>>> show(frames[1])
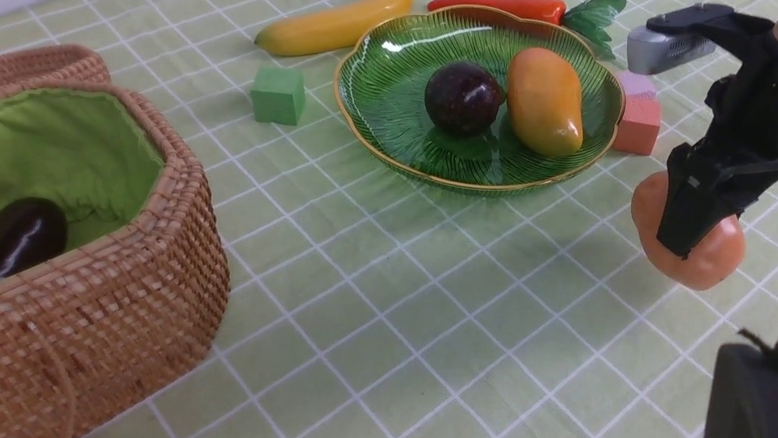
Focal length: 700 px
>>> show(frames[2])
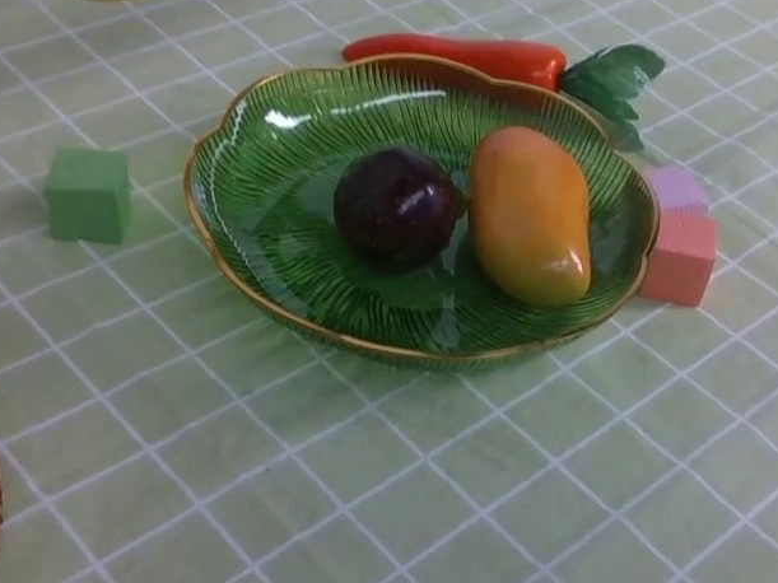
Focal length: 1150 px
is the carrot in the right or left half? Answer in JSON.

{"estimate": "right"}

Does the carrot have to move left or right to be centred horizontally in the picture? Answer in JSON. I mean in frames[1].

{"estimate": "left"}

